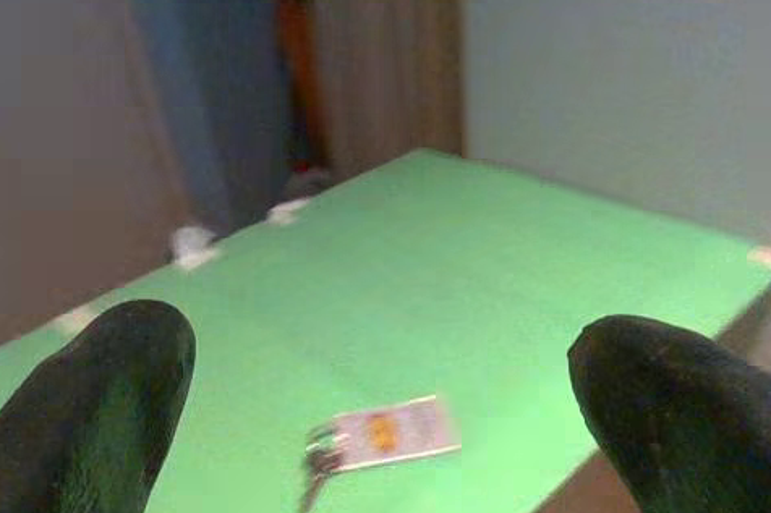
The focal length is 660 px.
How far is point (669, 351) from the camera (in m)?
0.081
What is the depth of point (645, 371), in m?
0.083
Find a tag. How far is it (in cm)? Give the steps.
Position in the image: (413, 429)
Opposite edges: (334, 445), (450, 422)
Size in pixels = sqrt((450 - 334)^2 + (445 - 422)^2) = 118 px
Actual size ≈ 8.5 cm
Depth = focal length * actual size / size in pixels = 660 * 8.5 / 118 = 47.5 cm
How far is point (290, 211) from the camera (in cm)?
79.8
